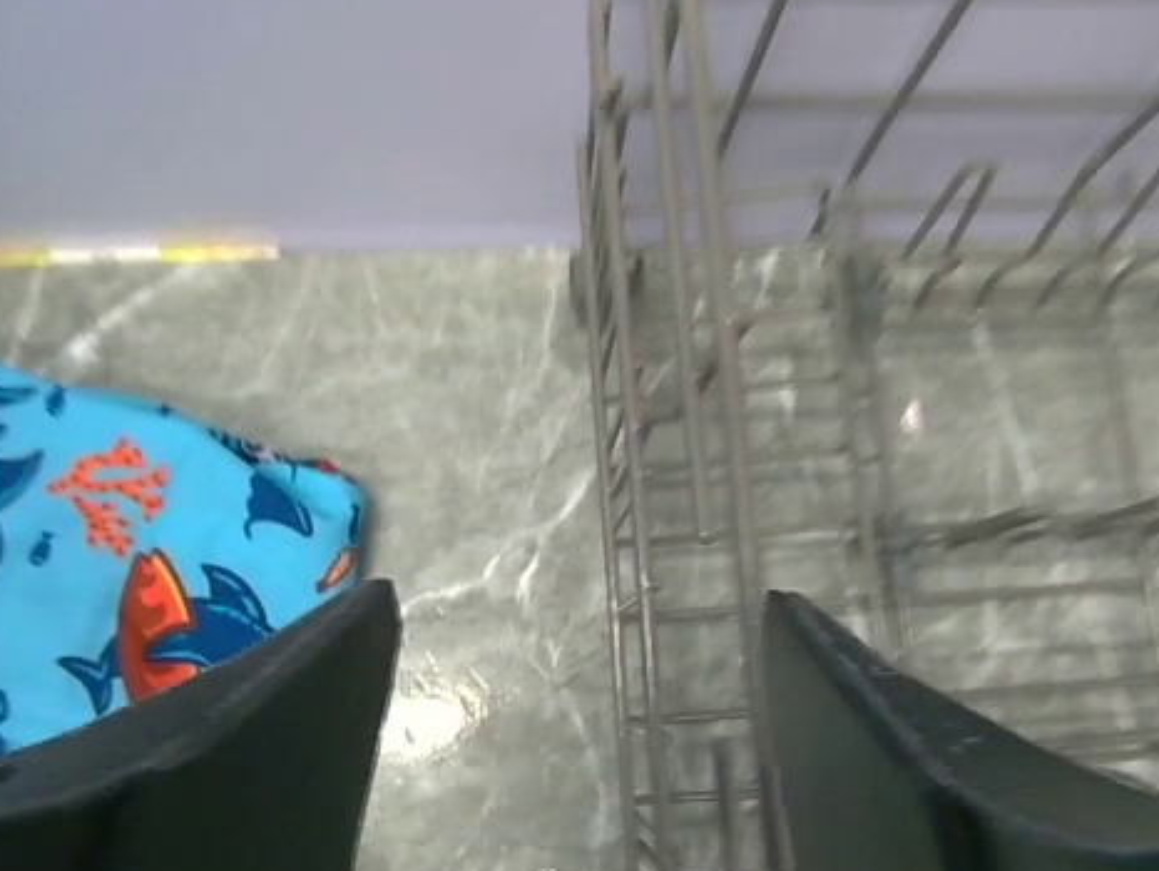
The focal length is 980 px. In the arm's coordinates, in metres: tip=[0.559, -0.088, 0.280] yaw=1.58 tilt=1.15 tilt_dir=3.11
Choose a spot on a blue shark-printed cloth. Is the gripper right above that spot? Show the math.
Blue shark-printed cloth: at (26, 538)
Where the gripper would land: (539, 705)
Gap right in the picture ≈ -0.194 m
Gap up in the picture ≈ 0.054 m
Picture right, in the arm's axes = (cos(yaw), sin(yaw)) = (cos(1.58), sin(1.58)) = (-0.009, 1.000)
Picture up, in the arm's axes = (-sin(yaw), cos(yaw)) = (-1.000, -0.009)
Move = gap right · picture right + gap up · picture up = -0.194 · (-0.009, 1.000) + 0.054 · (-1.000, -0.009) = (-0.052, -0.194) m
New position = tip + move = (0.559, -0.088) + (-0.052, -0.194) = (0.507, -0.282) m
Distance to move = √((-0.052)² + (-0.194)²) = 0.201 m
Lined up (within 0.02 m)? 0.201 ≥ 0.02, so no
